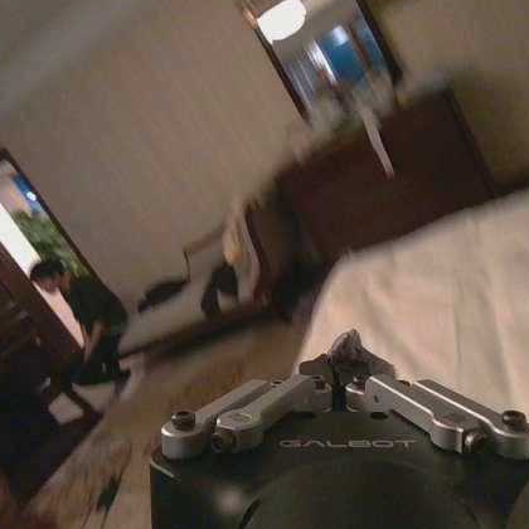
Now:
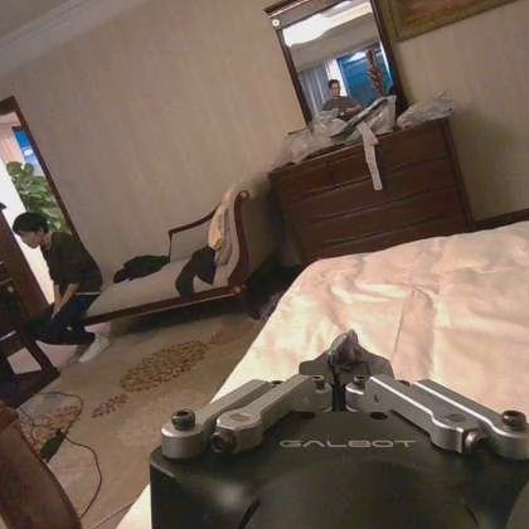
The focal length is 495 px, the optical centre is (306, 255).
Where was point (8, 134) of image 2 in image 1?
[7, 183]
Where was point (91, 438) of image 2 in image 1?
[145, 481]
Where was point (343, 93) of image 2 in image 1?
[332, 78]
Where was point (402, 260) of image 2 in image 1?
[438, 247]
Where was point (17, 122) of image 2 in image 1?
[13, 171]
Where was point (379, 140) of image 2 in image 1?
[383, 124]
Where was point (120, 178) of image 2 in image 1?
[125, 208]
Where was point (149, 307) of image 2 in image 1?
[178, 334]
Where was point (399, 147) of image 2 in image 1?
[405, 128]
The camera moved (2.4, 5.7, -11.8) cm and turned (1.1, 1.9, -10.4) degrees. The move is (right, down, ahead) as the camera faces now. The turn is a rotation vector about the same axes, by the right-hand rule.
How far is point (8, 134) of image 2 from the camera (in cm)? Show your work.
Match in image 1: (7, 183)
Lens distortion: small
Corrected for the turn = (7, 183) rotated by (-1.1, -1.9, 10.4) degrees = (3, 136)
Shift in x = 3 − 8 = -5 px, too small to triangulate
Depth by eye ≈ 459.4 cm
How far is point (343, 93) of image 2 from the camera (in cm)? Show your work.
Match in image 1: (332, 78)
Lens distortion: small
Corrected for the turn = (332, 78) rotated by (-1.1, -1.9, 10.4) degrees = (346, 95)
Shift in x = 346 − 343 = 3 px, too small to triangulate
Depth by eye ≈ 340.9 cm
